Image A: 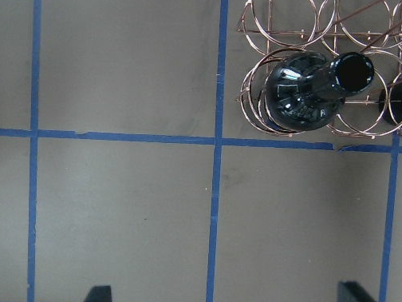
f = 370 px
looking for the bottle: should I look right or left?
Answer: right
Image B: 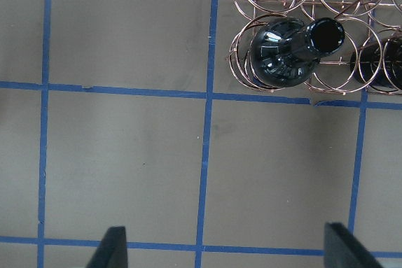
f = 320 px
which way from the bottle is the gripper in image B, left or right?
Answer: left
